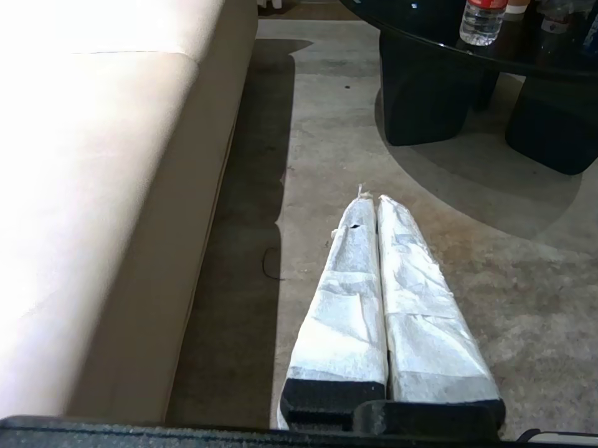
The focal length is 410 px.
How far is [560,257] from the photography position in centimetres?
88.3

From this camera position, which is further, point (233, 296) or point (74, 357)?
point (233, 296)

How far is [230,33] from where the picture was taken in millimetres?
954

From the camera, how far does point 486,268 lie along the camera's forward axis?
0.877 meters

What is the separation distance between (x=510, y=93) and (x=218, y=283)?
1177mm

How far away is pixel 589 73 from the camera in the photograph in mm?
602

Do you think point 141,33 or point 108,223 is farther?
point 141,33

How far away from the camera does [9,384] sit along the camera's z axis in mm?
309

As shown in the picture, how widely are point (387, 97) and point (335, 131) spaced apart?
8.92 inches

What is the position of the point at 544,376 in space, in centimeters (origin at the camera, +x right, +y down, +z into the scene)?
(46.1, 28.7, 70.8)

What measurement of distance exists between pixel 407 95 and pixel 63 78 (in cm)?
76.5

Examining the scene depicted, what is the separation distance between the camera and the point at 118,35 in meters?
0.744

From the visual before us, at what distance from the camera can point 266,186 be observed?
1.092 meters

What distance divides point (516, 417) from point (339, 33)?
1.581 metres

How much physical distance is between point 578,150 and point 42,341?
47.30 inches

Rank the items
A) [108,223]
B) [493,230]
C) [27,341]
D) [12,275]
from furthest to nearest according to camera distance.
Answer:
[493,230] > [108,223] > [12,275] > [27,341]

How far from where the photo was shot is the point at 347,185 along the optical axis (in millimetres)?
1078

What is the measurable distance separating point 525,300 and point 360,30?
4.521 ft

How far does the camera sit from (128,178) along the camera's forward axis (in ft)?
1.563

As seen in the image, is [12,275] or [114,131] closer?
[12,275]

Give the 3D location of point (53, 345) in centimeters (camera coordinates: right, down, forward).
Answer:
(-19.3, 9.7, 33.6)

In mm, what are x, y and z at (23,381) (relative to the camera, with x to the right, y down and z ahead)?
(-200, 116, 311)

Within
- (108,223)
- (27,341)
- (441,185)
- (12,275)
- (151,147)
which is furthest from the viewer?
(441,185)
